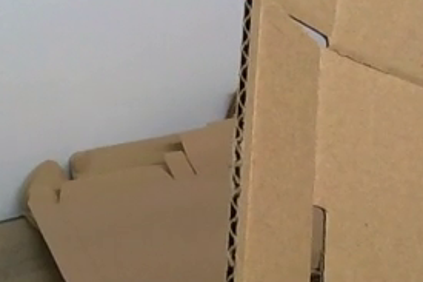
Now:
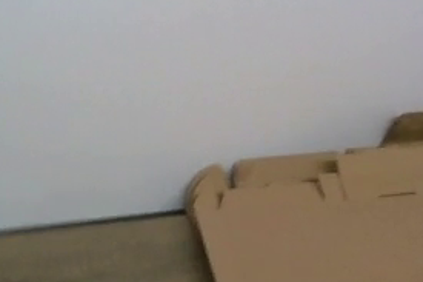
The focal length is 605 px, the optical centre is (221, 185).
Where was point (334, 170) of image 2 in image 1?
[179, 148]
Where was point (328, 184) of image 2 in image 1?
[174, 162]
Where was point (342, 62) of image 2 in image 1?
[168, 36]
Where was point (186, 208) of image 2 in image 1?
[23, 212]
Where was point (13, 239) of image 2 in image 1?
out of view
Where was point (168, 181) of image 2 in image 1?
out of view
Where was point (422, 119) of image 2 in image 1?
hidden
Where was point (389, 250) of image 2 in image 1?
hidden
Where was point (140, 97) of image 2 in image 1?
out of view
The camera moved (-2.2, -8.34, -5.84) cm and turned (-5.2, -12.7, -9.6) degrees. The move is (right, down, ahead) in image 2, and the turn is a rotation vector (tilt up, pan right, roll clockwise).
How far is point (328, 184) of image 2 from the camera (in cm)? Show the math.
Match in image 1: (174, 162)
Lens distortion: small
Corrected for the turn = (174, 162) rotated by (5.2, 12.7, 9.6) degrees = (318, 110)
Disparity in y = 110 - 184 = -74 px
Pixels from centre = 110 - 185 = -75 px
Depth = (focal length * move down - pixels from centre * move ahead) / disparity = (605 * (-8.34) - (-75) * (-5.84)) / (-74) = (-5045.7 - 438) / (-74) = -5483.7 / (-74) = 74.1 cm
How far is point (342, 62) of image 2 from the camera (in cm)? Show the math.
Match in image 1: (168, 36)
Lens distortion: small
Corrected for the turn = (168, 36) rotated by (5.2, 12.7, 9.6) degrees = (334, -21)
Disparity in y = -21 - 62 = -83 px
Pixels from centre = -21 - 185 = -206 px
Depth = (focal length * move down - pixels from centre * move ahead) / disparity = (605 * (-8.34) - (-206) * (-5.84)) / (-83) = (-5045.7 - 1203.04) / (-83) = -6248.74 / (-83) = 75.3 cm
